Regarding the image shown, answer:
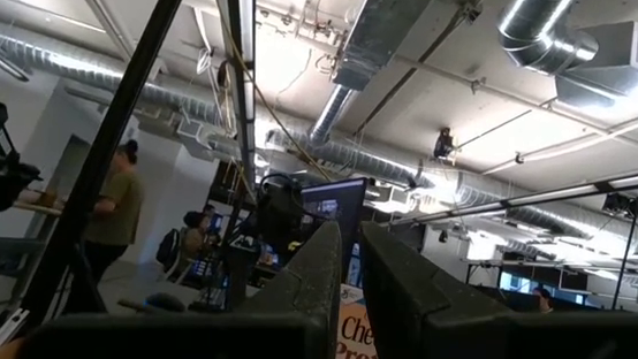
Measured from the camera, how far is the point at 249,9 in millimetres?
1877

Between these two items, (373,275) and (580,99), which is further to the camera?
(580,99)

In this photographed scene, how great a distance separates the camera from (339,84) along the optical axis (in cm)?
299.5

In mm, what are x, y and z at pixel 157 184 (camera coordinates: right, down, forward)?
(-2241, 70, 5170)

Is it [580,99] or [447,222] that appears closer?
[580,99]

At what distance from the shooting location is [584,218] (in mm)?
4528

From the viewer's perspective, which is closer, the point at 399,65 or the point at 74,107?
the point at 399,65

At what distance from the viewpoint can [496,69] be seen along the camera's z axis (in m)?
2.848

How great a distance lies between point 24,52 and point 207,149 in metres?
2.191

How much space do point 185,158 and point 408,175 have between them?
10.116ft

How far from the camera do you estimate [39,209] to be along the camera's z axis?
2920 millimetres

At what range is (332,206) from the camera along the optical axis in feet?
4.581

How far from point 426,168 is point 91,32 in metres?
3.853

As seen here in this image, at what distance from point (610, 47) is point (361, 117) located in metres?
2.439

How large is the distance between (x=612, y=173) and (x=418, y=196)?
2.070 m

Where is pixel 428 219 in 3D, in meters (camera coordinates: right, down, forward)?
(1.494, 0.538, 5.114)

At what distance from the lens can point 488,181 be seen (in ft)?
14.565

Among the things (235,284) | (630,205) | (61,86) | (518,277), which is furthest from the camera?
(518,277)

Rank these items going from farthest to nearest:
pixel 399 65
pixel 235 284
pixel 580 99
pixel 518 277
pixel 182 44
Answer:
1. pixel 518 277
2. pixel 182 44
3. pixel 399 65
4. pixel 580 99
5. pixel 235 284

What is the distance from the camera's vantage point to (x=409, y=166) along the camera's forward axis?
4.410 meters

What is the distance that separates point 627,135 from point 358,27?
2.495m

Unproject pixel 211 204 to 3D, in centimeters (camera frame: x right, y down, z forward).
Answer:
(-146.8, 33.5, 511.1)

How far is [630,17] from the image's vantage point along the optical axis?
2.137 metres
